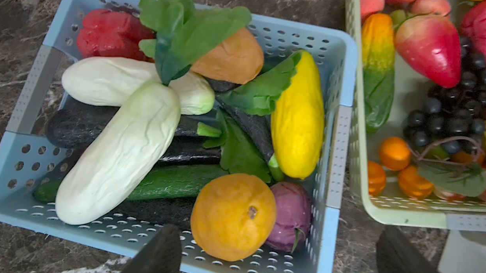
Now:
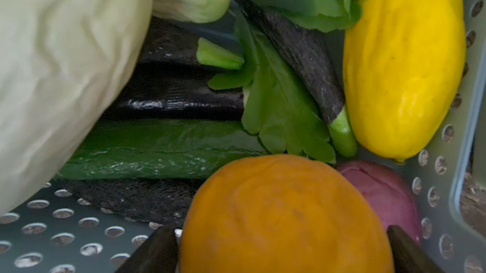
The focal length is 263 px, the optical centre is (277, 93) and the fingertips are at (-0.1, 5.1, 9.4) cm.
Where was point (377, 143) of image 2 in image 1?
[288, 170]
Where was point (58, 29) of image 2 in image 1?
[151, 128]
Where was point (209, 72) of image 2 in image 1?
[203, 139]
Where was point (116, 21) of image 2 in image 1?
[169, 122]
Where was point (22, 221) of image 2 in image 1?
[104, 224]
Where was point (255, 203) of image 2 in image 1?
[222, 188]
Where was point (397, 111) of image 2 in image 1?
[292, 152]
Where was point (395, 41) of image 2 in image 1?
[288, 120]
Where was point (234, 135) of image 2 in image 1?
[216, 171]
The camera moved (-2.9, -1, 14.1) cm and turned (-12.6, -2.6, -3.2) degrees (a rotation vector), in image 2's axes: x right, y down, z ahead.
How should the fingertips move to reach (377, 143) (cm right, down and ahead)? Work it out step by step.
Same point in image 1: (288, 170)
Lens distortion: small
With the camera's turn undone = (288, 170) rotated by (12.6, 2.6, 3.2) degrees = (297, 111)
Shift in x = 297 − 377 = -80 px
Pixels from centre = 297 − 277 = 20 px
Depth = (focal length × move right − pixels from centre × move ahead) ÷ shift = (263 × (-2.9) − 20 × 14.1) ÷ (-80) = (-762.7 − 282) ÷ (-80) = -1044.7 ÷ (-80) = 13.1 cm
Right of the camera ≈ 5.0 cm
Down from the camera ≈ 2.3 cm
From the fingertips = (right, down, depth) − fingertips = (5.0, 2.3, 13.1) − (-0.1, 5.1, 9.4) = (5.1, -2.8, 3.7) cm
If I closed now, would that point be between the fingertips? no
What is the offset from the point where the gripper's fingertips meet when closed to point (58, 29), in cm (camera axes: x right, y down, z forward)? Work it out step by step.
Same point in image 1: (151, 128)
Lens distortion: small
With the camera's turn undone = (151, 128) rotated by (12.6, 2.6, 3.2) degrees = (166, 63)
Shift in x = 166 − 58 = 108 px
Pixels from centre = 166 − 277 = -111 px
Depth = (focal length × move right − pixels from centre × move ahead) ÷ shift = (263 × (-2.9) − (-111) × 14.1) ÷ 108 = (-762.7 − (-1565.1)) ÷ 108 = 802.4 ÷ 108 = 7.4 cm
Right of the camera = (x − centre x) × depth ÷ focal length = (58 − 277) × 7.4 ÷ 263 = -6.2 cm
Down from the camera = (y − centre y) × depth ÷ focal length = (29 − 93) × 7.4 ÷ 263 = -1.8 cm
From the fingertips = (right, down, depth) − fingertips = (-6.2, -1.8, 7.4) − (-0.1, 5.1, 9.4) = (-6.1, -6.9, -2.0) cm
If I closed now, would that point be between the fingertips? no
